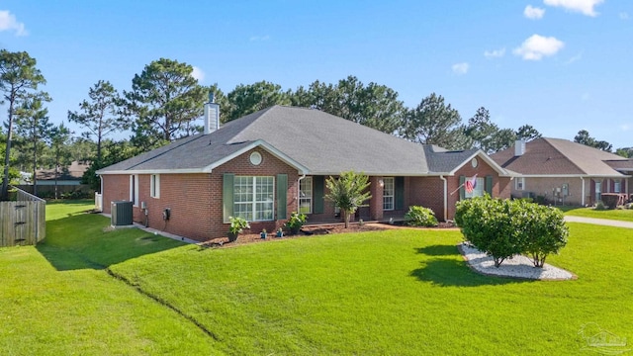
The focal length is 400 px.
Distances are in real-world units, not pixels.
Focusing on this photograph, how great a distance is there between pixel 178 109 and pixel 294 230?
1232 inches

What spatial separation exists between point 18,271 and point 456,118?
177 feet

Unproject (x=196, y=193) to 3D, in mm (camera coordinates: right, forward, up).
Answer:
(-4088, 13477, -522)

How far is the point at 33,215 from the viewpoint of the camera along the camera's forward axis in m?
15.7

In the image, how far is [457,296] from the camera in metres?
8.11

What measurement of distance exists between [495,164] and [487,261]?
38.2 feet

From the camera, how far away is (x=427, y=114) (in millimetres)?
54875

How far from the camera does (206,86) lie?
148 feet

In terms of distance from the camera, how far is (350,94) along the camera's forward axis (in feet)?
155

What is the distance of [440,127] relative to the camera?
55.4m

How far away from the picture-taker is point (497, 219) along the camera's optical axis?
10.4m

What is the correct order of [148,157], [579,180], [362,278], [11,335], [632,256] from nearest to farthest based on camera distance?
[11,335]
[362,278]
[632,256]
[148,157]
[579,180]

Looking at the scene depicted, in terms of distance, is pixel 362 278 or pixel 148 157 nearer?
pixel 362 278

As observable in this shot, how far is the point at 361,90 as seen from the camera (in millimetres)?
46906

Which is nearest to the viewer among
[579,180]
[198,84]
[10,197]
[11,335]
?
[11,335]

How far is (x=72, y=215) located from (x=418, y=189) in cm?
2053

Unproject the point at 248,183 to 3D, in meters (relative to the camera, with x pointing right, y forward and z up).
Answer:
(-2.39, 13.96, -0.19)

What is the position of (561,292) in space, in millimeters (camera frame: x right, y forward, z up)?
(5204, 8422, -2429)

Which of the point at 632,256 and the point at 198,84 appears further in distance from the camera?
the point at 198,84

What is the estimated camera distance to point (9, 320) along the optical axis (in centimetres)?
714

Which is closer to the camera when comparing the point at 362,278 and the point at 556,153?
the point at 362,278

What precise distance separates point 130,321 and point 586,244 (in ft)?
45.5

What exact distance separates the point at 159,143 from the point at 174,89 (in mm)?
6816
